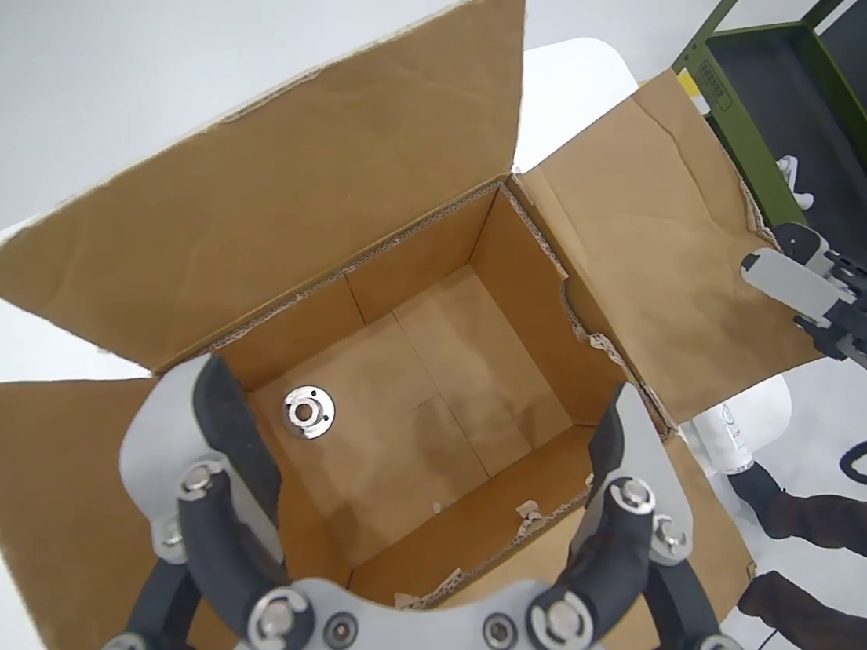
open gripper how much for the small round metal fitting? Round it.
Width-wise, the small round metal fitting comes in at 2 inches.
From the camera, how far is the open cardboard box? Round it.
The range from the camera to the open cardboard box is 8 inches.
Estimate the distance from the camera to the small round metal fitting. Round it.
The scene depth at the small round metal fitting is 16 inches.
